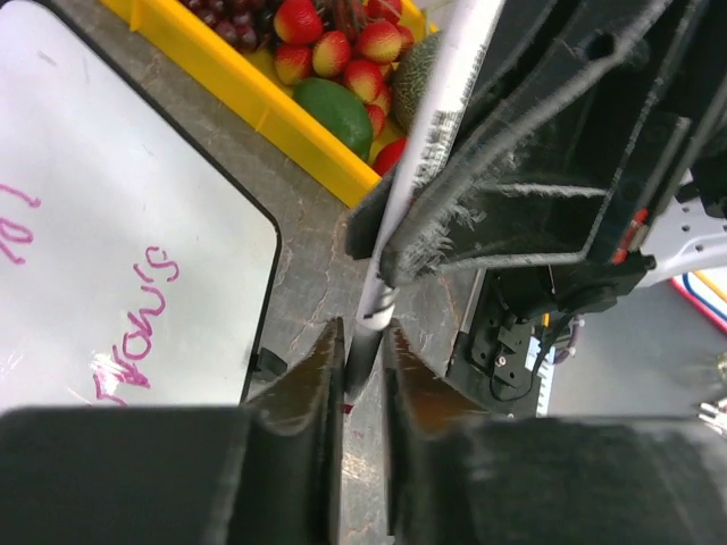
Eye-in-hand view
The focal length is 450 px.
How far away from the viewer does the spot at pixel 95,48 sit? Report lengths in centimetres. 21.8 cm
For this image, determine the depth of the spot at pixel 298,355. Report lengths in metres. 0.349 m
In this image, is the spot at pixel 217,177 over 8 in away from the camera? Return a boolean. true
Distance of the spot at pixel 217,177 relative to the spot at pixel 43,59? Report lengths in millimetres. 107 mm
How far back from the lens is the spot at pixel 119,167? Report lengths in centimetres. 22.9 cm
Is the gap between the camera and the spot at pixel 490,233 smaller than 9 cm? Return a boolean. false
